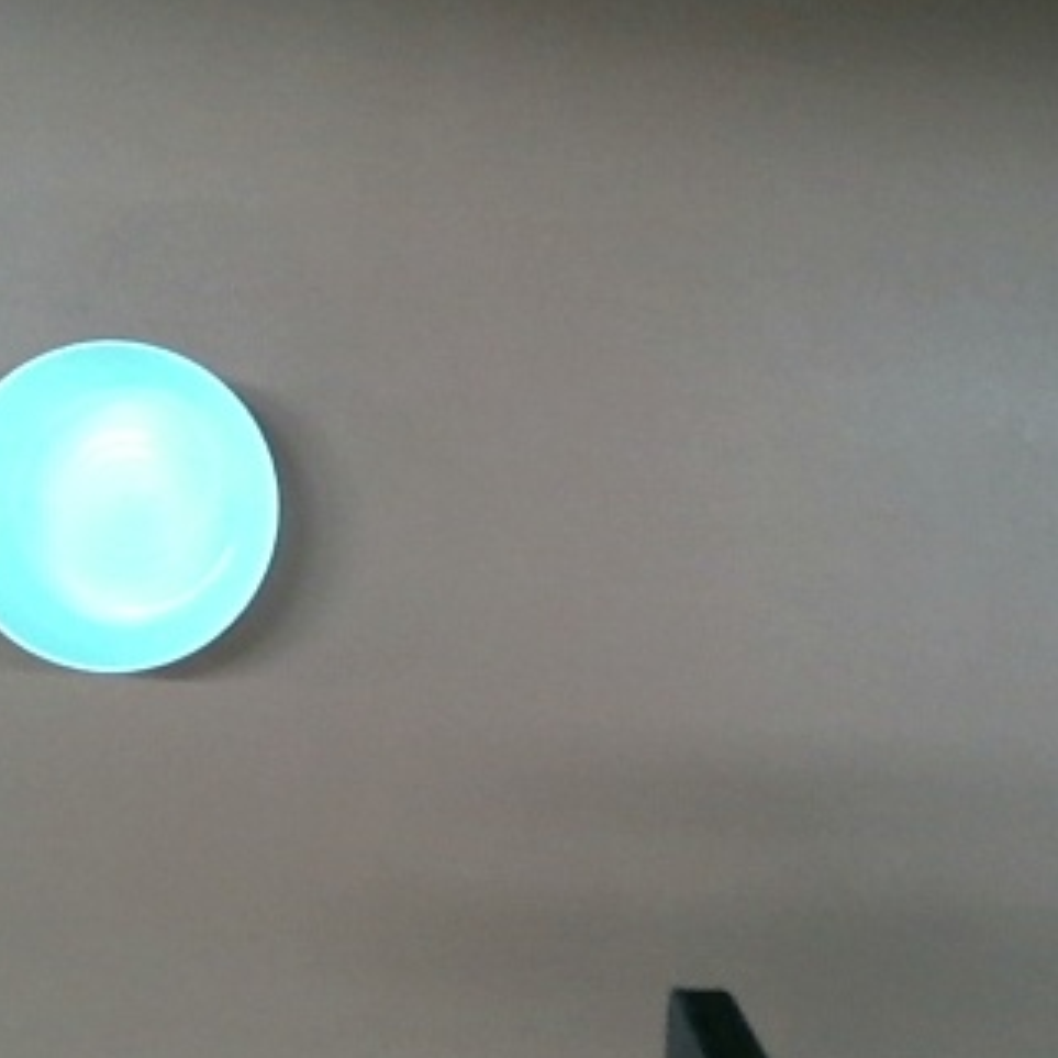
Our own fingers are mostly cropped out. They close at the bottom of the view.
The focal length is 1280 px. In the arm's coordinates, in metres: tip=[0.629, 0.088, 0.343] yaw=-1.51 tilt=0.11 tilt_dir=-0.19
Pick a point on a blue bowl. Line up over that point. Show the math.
Blue bowl: pixel (110, 479)
Spot straight below the gripper: (328, 699)
Error right in the picture ≈ -0.083 m
Error up in the picture ≈ 0.087 m
Picture right, in the arm's axes = (cos(yaw), sin(yaw)) = (cos(-1.51), sin(-1.51)) = (0.061, -0.998)
Picture up, in the arm's axes = (-sin(yaw), cos(yaw)) = (0.998, 0.061)
Move = error right * picture right + error up * picture up = -0.083 * (0.061, -0.998) + 0.087 * (0.998, 0.061) = (0.082, 0.088) m
New position = tip + move = (0.629, 0.088) + (0.082, 0.088) = (0.711, 0.176) m
Length of the move = sqrt(0.082^2 + 0.088^2) = 0.120 m
Lined up before the move (within 0.02 m)? 0.120 >= 0.02, so no
